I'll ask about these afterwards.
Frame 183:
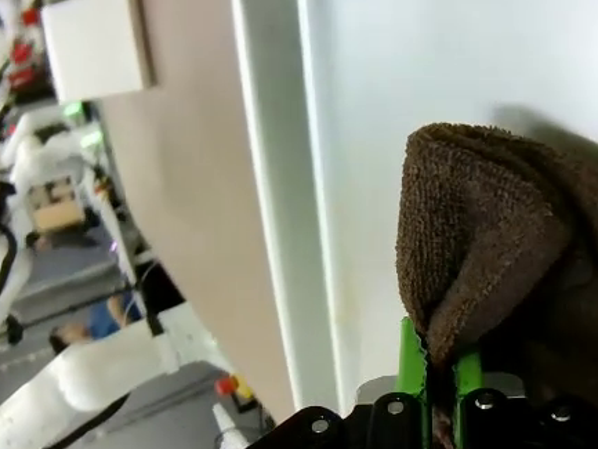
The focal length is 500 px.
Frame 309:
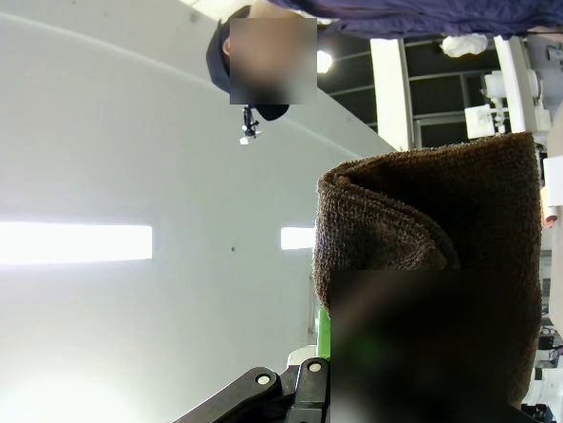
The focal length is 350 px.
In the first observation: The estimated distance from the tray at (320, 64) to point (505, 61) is 3.8 in.
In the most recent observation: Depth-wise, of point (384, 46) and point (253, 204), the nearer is point (253, 204).
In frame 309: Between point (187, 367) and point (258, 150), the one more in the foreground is point (187, 367).
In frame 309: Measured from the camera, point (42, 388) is 43.9 in away.
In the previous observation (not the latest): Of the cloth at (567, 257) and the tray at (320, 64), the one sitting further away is the tray.
